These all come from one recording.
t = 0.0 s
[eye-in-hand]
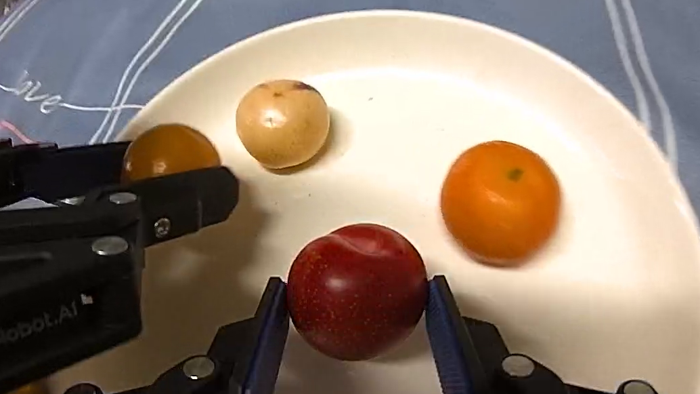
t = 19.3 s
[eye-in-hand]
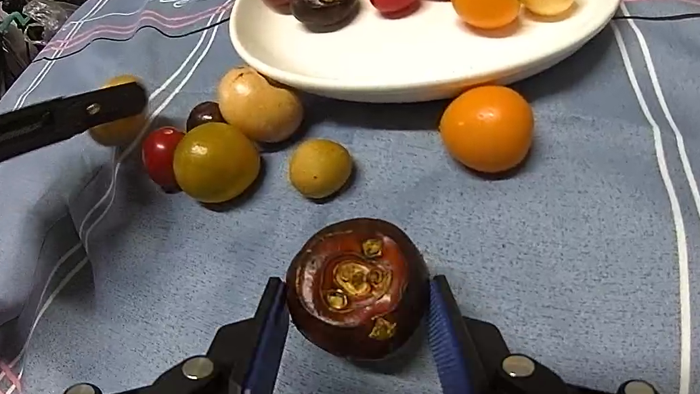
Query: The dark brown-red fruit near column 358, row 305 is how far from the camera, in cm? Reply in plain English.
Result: 10.7 cm, roughly.
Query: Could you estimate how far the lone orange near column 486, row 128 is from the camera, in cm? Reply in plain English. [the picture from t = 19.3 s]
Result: 15.4 cm or so.
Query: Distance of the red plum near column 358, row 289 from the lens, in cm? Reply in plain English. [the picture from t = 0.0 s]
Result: Around 10.4 cm.
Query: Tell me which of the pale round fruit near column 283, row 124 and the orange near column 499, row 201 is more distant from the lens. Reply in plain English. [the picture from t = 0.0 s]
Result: The pale round fruit, by depth.
